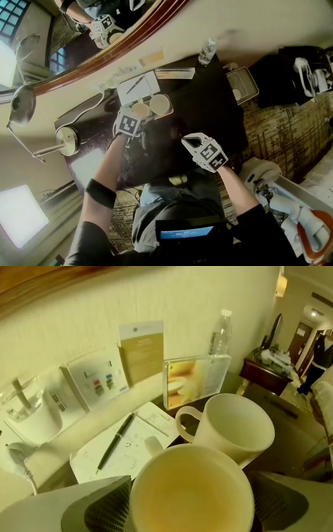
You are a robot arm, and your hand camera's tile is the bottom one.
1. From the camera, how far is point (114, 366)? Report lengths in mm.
203 mm.
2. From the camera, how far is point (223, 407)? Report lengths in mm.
138 mm.
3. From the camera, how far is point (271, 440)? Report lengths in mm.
78 mm.
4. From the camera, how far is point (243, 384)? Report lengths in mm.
366 mm.
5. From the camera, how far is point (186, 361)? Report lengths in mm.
216 mm.
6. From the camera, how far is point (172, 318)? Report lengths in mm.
242 mm.
